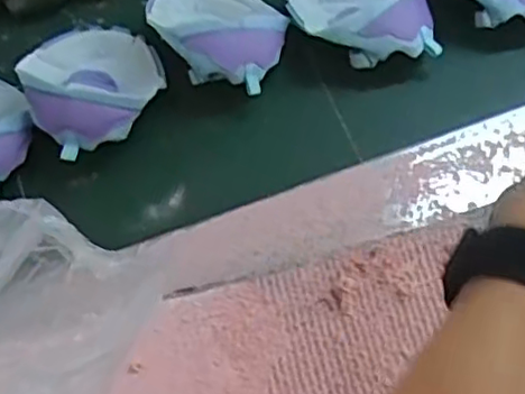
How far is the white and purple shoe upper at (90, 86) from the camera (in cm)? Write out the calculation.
Endpoints: (30, 113), (159, 59)
Real size ~ 13.0 cm
Size in the image = sqrt((159 - 30)**2 + (113 - 59)**2) = 140 px
Focal length ~ 710 px
Distance from the camera = focal length * real size / size in the image = 710 * 13.0 / 140 = 65.9 cm
